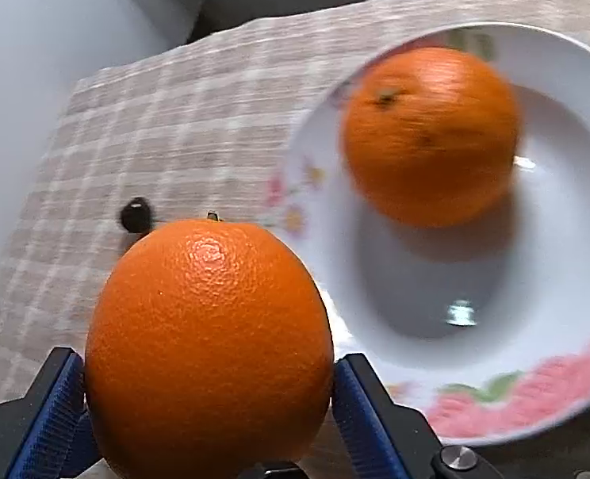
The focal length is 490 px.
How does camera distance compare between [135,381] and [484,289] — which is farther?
[484,289]

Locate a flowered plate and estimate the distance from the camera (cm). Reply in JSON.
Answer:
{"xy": [557, 393], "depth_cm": 13.4}

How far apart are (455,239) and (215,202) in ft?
0.485

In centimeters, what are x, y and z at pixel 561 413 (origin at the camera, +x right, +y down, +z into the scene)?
(8.4, 5.2, 12.7)

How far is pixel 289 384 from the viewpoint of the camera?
0.104 m

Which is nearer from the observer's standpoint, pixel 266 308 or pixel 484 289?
pixel 266 308

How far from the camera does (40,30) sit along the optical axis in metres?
0.450

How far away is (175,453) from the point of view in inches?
3.85

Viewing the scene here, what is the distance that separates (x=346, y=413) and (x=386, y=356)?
0.248 feet

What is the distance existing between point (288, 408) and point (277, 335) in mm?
17

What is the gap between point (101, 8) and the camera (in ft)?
1.693

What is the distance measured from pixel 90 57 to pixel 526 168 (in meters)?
0.499

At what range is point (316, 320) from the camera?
0.113 m

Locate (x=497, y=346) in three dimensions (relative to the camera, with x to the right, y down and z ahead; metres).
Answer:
(0.077, 0.039, 0.169)

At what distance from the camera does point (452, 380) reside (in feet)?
0.542

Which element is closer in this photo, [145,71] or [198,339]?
[198,339]

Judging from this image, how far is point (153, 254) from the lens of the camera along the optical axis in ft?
0.355

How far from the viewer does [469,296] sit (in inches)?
7.34

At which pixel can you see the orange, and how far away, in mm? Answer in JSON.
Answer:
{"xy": [208, 354], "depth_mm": 97}
